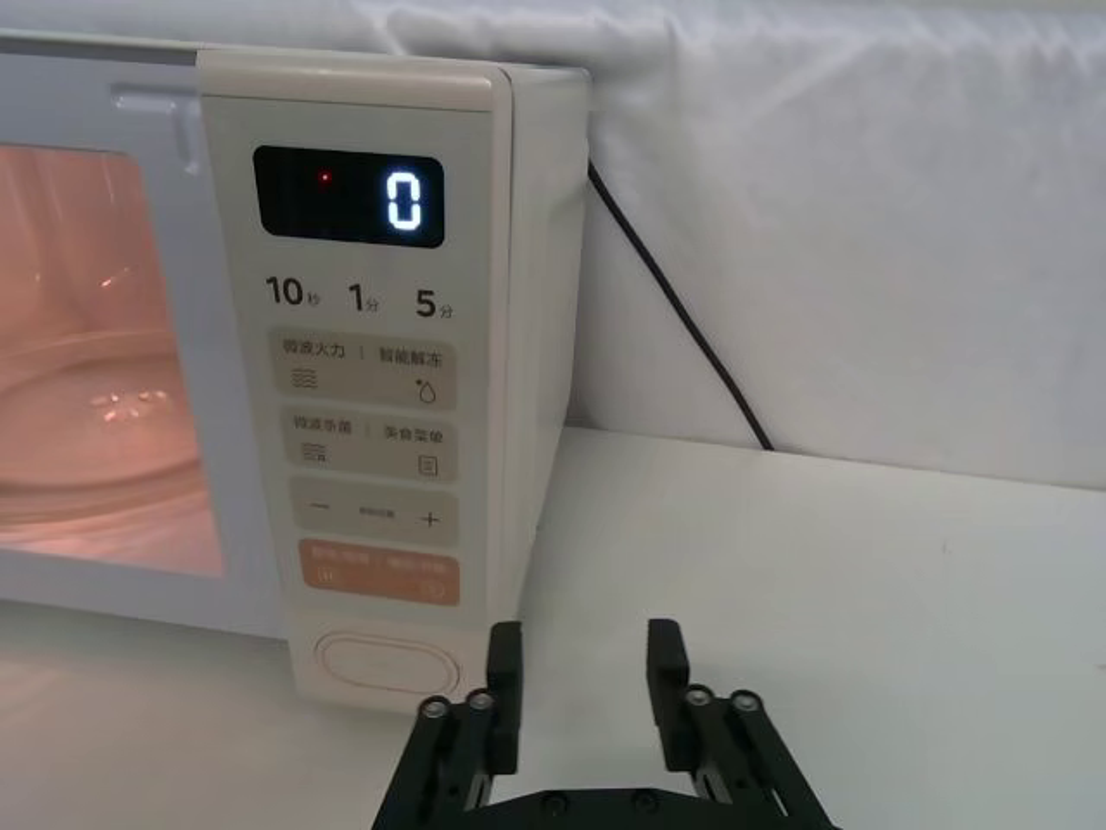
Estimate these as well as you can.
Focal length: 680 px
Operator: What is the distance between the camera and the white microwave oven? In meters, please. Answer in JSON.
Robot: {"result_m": 0.21}
